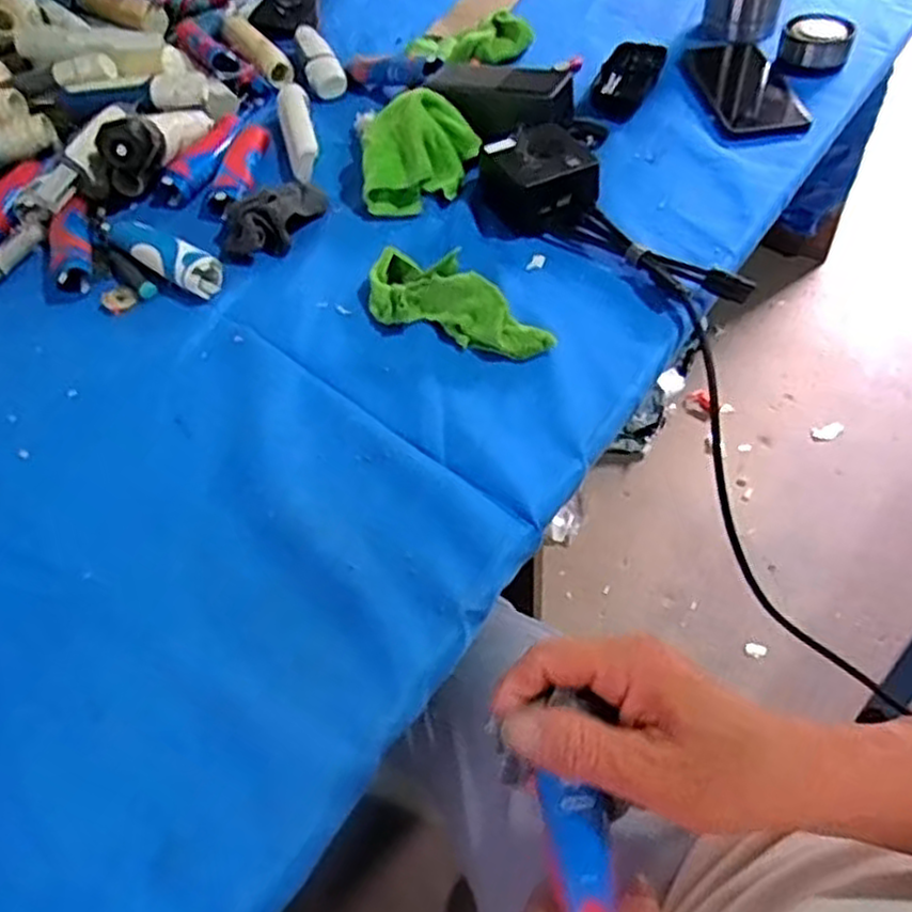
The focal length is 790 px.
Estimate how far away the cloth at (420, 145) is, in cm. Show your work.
Edges: (417, 88), (416, 215)
Physical size ≈ 10.9 cm
Apparent size = √((417 − 416)² + (215 − 88)²) = 127 px
Depth = focal length × physical size / apparent size = 790 × 10.9 / 127 = 67.8 cm
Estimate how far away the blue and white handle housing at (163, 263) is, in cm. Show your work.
Edges: (103, 222), (222, 287)
Physical size ≈ 11.0 cm
Apparent size = √((222 − 103)² + (287 − 222)²) = 136 px
Depth = focal length × physical size / apparent size = 790 × 11.0 / 136 = 63.9 cm
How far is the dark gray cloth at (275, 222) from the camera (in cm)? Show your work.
Edges: (224, 233), (328, 208)
Physical size ≈ 9.0 cm
Apparent size = √((328 − 224)² + (233 − 208)²) = 107 px
Depth = focal length × physical size / apparent size = 790 × 9.0 / 107 = 66.4 cm
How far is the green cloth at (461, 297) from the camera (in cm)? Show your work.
Edges: (368, 285), (555, 338)
Physical size ≈ 14.1 cm
Apparent size = √((555 − 368)² + (338 − 285)²) = 194 px
Depth = focal length × physical size / apparent size = 790 × 14.1 / 194 = 57.4 cm
